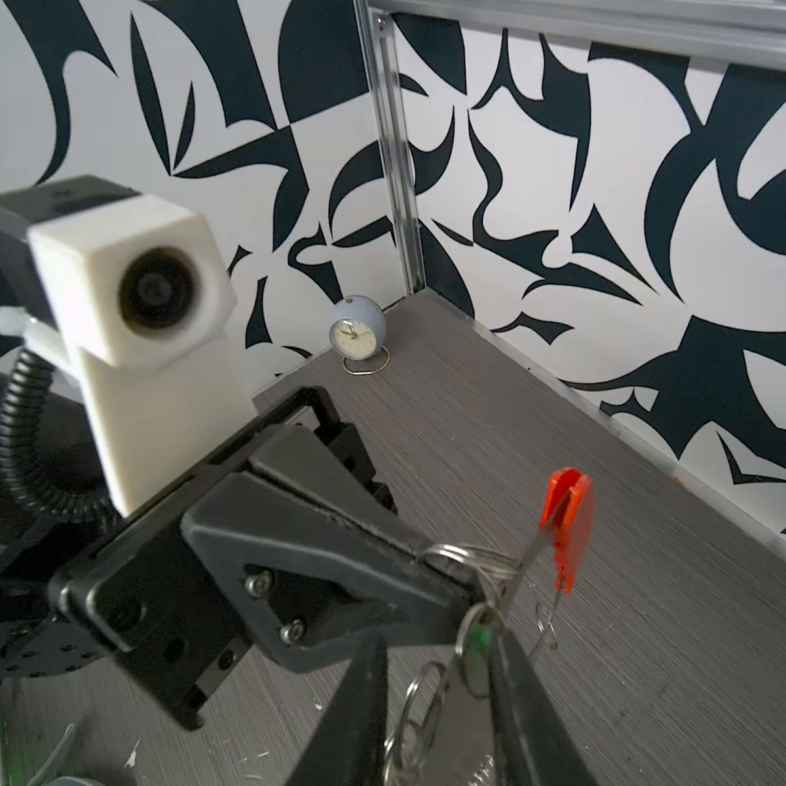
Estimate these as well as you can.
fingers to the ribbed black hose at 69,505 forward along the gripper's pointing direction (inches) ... 2.4
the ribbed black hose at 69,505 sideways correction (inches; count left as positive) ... +5.0
